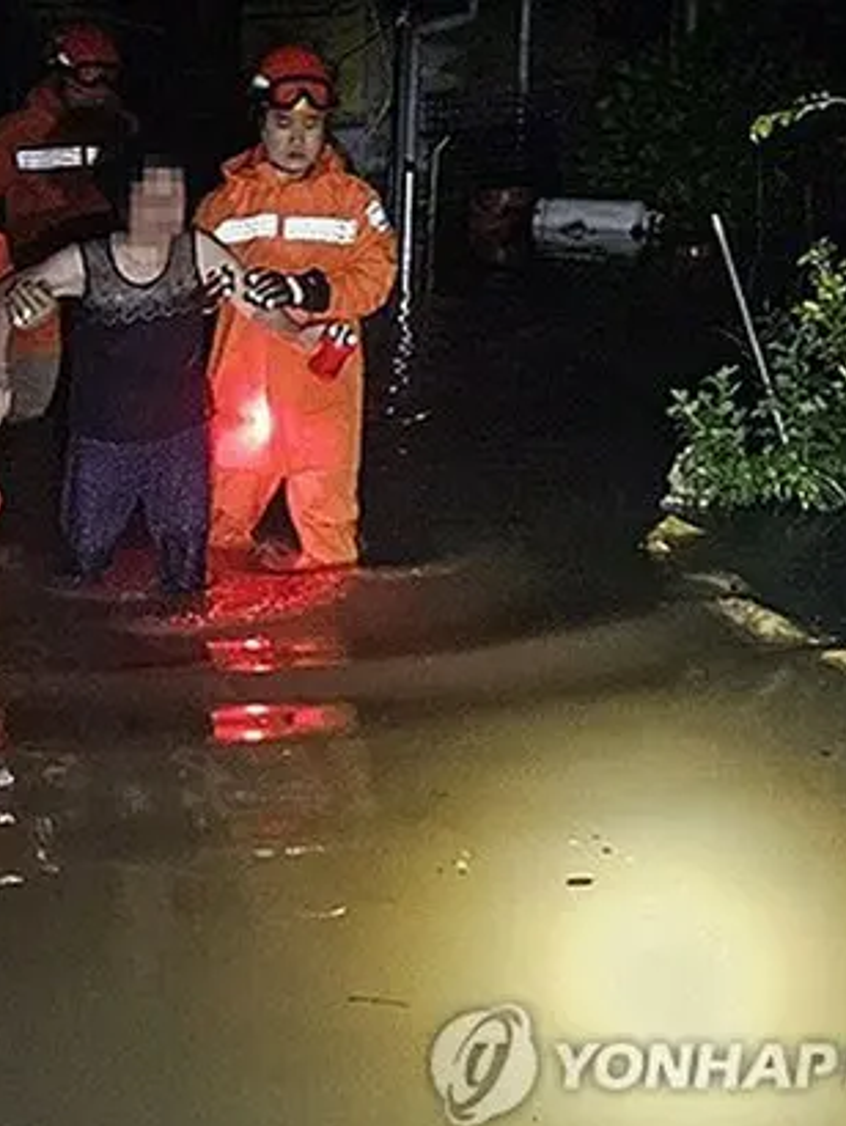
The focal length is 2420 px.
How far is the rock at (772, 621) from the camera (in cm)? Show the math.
Opposite edges: (718, 597), (817, 647)
Actual span: about 32.5 cm
Apparent span = sqrt((817 - 718)^2 + (647 - 597)^2) = 111 px
Depth = focal length * actual span / apparent span = 2420 * 32.5 / 111 = 708.6 cm
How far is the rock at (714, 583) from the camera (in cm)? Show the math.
Opposite edges: (683, 581), (749, 585)
Actual span: about 20.2 cm
Apparent span = sqrt((749 - 683)^2 + (585 - 581)^2) = 66 px
Depth = focal length * actual span / apparent span = 2420 * 20.2 / 66 = 740.7 cm
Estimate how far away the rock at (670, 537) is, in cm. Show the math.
Opposite edges: (650, 556), (691, 521)
Actual span: about 17.8 cm
Apparent span = sqrt((691 - 650)^2 + (556 - 521)^2) = 54 px
Depth = focal length * actual span / apparent span = 2420 * 17.8 / 54 = 797.7 cm
